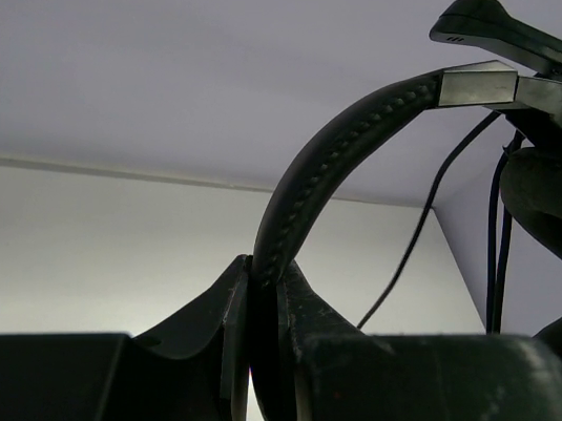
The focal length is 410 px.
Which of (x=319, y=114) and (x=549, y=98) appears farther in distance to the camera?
(x=319, y=114)

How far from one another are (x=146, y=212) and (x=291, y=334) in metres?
0.613

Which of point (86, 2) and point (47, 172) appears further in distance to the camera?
point (47, 172)

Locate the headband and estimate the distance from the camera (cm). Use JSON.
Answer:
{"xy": [340, 150], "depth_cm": 11.3}

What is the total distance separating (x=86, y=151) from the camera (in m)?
0.636

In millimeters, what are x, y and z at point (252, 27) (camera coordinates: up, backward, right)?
(222, -503, -34)

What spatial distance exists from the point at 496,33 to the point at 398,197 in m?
0.846

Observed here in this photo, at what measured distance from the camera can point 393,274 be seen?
83.0 cm

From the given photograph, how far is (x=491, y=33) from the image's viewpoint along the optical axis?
124 mm

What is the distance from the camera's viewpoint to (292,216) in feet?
0.374

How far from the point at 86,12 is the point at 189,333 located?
1.576 ft

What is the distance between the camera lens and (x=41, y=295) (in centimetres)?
51.6

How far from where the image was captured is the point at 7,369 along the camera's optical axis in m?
0.031

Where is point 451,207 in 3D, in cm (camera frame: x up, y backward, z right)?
(0.7, -98.6, 41.0)

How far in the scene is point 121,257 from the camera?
1.940 feet

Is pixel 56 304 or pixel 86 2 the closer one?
pixel 86 2

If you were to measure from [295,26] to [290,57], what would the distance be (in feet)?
0.153

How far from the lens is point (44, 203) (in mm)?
583
